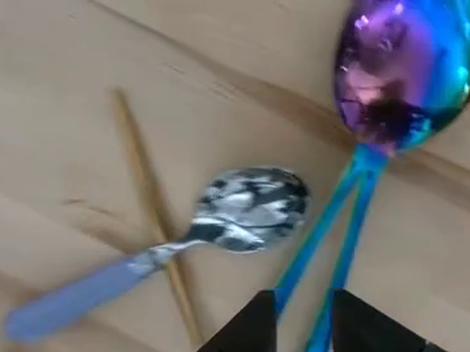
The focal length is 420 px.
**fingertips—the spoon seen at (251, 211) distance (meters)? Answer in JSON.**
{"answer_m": 0.067}

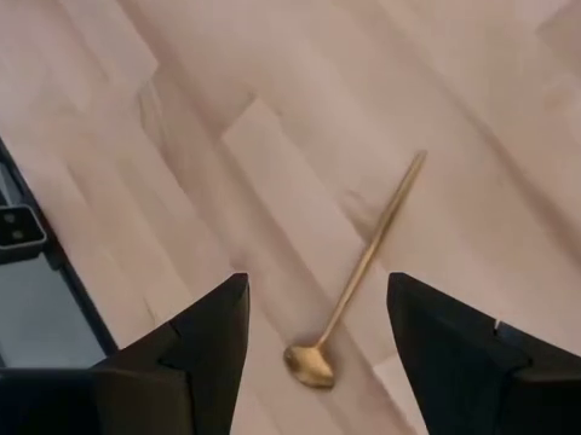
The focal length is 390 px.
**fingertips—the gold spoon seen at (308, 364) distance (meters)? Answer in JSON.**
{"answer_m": 0.178}

